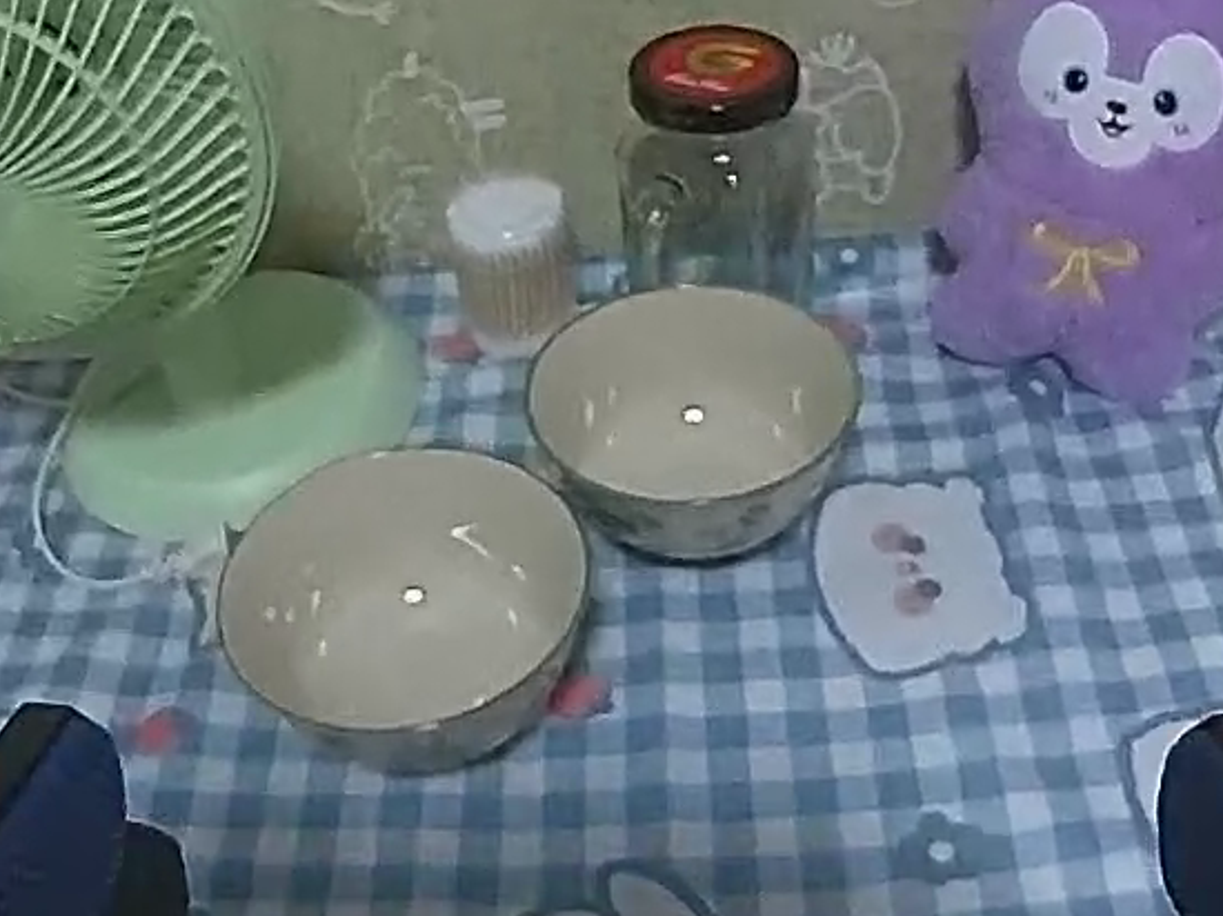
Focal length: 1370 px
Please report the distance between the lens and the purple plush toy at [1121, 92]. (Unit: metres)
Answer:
0.542 metres.
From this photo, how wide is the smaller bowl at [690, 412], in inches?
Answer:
4.8 inches.
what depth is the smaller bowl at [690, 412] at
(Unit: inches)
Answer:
22.0 inches.
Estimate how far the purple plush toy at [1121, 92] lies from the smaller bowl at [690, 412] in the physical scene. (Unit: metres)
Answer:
0.225 metres.
